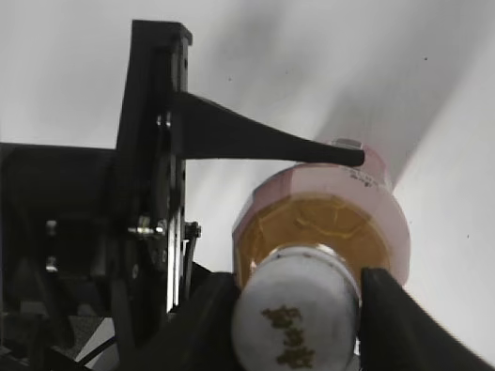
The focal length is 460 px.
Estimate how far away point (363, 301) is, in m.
0.110
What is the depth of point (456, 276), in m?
0.313
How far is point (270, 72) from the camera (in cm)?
30.3
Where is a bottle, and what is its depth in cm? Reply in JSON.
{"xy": [320, 223], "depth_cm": 13.6}
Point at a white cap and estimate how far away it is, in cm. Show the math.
Pixel: (297, 307)
Endpoints: (233, 311), (356, 328)
Apparent size = sqrt((356 - 233)^2 + (328 - 311)^2) = 124 px
Actual size: about 2.7 cm
Distance from the camera = focal length * actual size / apparent size = 460 * 2.7 / 124 = 10.0 cm
